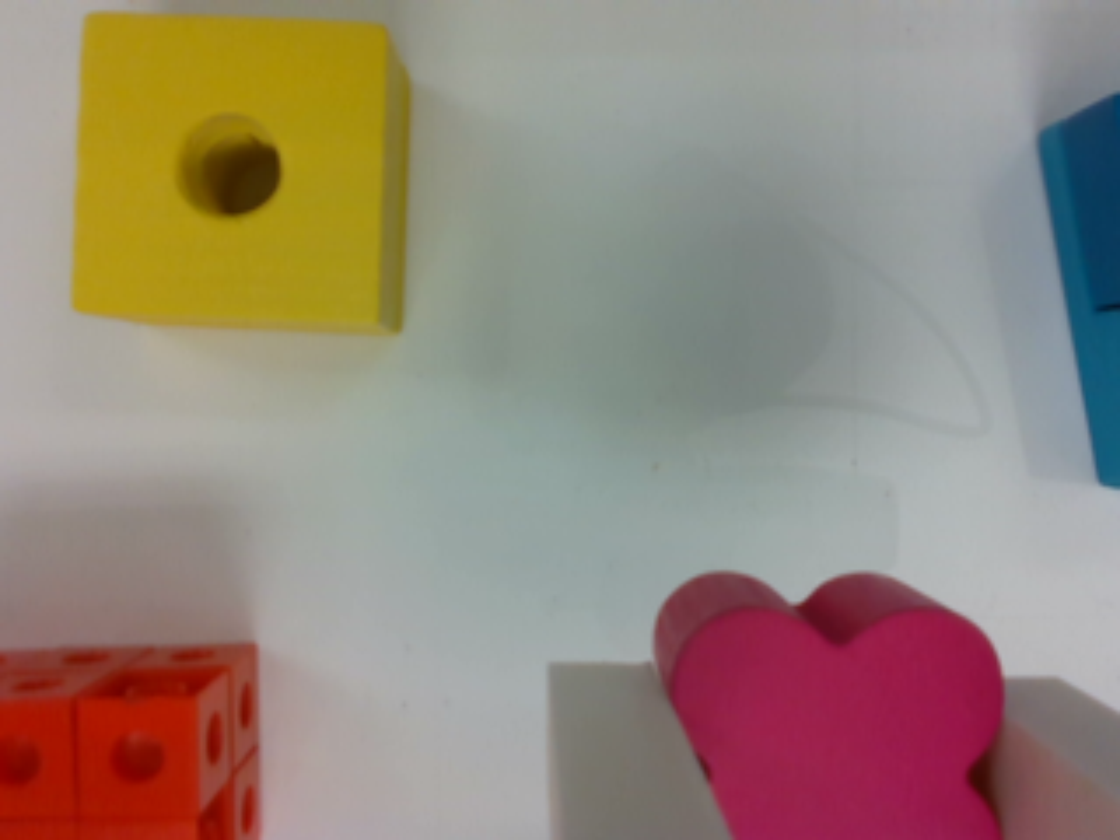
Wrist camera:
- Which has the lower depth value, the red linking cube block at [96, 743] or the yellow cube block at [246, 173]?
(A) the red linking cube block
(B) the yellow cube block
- A
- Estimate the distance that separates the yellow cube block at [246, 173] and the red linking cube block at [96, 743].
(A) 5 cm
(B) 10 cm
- B
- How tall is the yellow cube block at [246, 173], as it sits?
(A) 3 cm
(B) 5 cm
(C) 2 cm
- A
